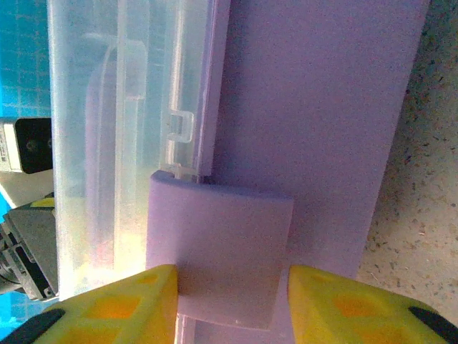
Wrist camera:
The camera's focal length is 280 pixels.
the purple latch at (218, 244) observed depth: 90 mm
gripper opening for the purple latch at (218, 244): 45 mm
